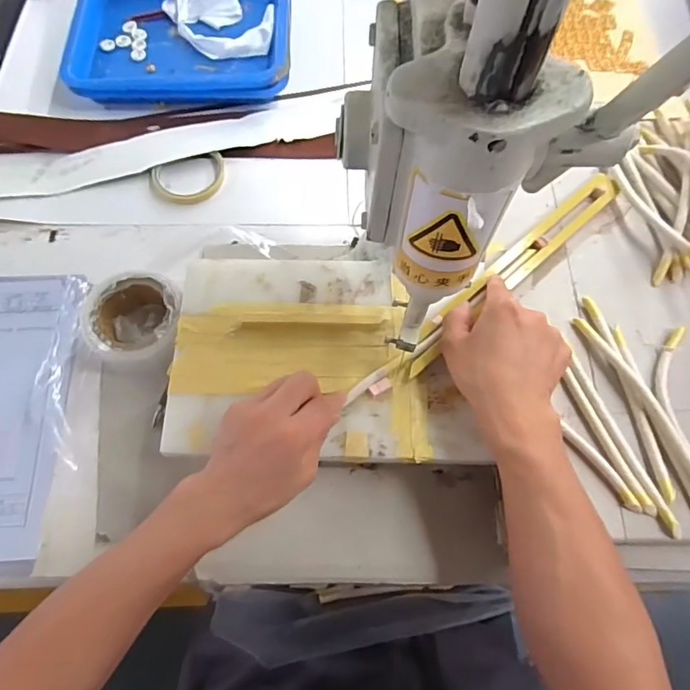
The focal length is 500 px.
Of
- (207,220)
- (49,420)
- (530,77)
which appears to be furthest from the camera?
(207,220)

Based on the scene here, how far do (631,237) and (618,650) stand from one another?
38.2cm

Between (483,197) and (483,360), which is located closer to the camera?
(483,197)

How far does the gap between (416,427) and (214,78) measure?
52.0 cm

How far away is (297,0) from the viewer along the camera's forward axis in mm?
781

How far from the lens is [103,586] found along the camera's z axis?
341 mm

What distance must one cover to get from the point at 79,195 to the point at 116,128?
0.363ft

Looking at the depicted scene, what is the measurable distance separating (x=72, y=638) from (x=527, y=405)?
1.207 ft

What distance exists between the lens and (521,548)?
0.379m

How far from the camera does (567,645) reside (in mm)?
345

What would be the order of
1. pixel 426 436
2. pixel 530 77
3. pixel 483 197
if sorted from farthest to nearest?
pixel 426 436 → pixel 483 197 → pixel 530 77

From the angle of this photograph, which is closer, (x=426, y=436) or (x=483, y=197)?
(x=483, y=197)

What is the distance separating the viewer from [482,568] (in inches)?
17.34

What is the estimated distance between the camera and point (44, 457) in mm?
468

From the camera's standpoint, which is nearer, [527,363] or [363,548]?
[527,363]

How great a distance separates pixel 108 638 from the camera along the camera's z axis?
0.336 metres

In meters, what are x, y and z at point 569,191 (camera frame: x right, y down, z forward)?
(0.231, -0.157, 0.543)

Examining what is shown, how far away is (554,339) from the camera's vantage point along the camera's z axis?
41.3 cm

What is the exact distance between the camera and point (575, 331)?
482 millimetres

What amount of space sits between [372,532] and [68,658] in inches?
10.12

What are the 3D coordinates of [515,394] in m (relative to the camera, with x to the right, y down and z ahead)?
(0.129, 0.039, 0.388)

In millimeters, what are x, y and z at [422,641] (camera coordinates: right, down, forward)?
(95, 370, 608)

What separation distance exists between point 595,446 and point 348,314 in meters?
0.244
